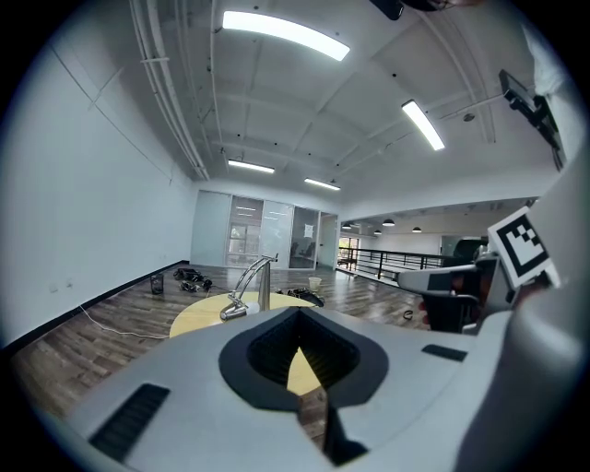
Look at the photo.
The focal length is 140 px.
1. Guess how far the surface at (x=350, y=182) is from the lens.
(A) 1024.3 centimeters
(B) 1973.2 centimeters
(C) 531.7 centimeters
(C) 531.7 centimeters
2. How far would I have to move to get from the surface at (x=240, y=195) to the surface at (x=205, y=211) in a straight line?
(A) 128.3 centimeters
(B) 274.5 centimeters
(A) 128.3 centimeters
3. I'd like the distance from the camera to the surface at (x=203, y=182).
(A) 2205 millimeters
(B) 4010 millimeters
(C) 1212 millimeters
(B) 4010 millimeters
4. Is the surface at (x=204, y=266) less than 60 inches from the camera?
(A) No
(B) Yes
(A) No
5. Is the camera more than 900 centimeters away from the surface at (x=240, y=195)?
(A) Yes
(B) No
(B) No
